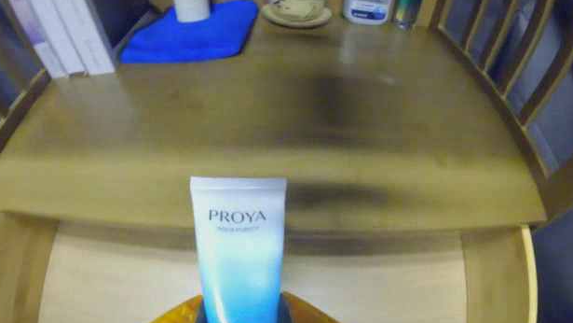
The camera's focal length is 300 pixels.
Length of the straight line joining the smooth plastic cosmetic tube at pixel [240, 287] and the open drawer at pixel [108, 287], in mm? Between the smooth plastic cosmetic tube at pixel [240, 287] and the open drawer at pixel [108, 287], the distance is 226 mm.
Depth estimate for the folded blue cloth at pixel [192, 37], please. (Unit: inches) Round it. The depth of the folded blue cloth at pixel [192, 37] is 11 in.
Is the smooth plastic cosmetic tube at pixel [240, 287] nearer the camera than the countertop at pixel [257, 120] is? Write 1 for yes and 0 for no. 1
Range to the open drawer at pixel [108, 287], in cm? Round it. Relative to the camera, the open drawer at pixel [108, 287] sits at a depth of 24 cm.
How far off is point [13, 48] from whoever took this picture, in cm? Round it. Point [13, 48] is at a depth of 20 cm.
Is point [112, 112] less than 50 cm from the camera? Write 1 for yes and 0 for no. 1
